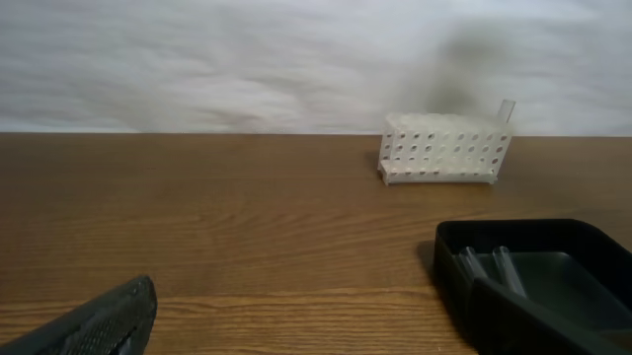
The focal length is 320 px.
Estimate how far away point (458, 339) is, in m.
0.27
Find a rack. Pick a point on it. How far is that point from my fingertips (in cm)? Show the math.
Where the fingertips would meet: at (309, 296), depth ≈ 9.6 cm
Rack: at (444, 151), depth ≈ 46.8 cm
Forward = object depth - fingertip depth = 46.8 - 9.6 = 37.2 cm
Right of the fingertips ≈ 19.9 cm
Down from the fingertips ≈ -7.5 cm
Distance = sqrt(forward^2 + right^2 + down^2) = sqrt(37.2^2 + 19.9^2 + (-7.5)^2) = 42.8 cm
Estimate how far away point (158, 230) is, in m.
0.38
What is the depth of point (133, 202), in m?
0.42
